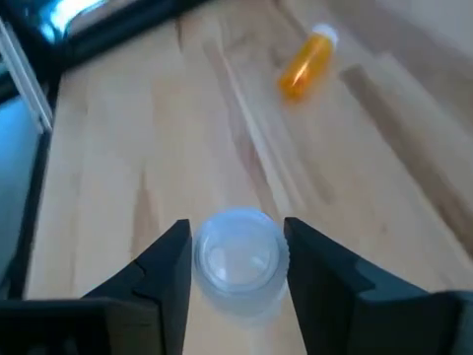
To grasp the orange bottle at column 308, row 60, what opening width is needed in inches? Format: JSON
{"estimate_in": 1.2}
If you measured the orange bottle at column 308, row 60 with a tape, what would you get along its longest side in inches? Format: JSON
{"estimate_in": 2.8}
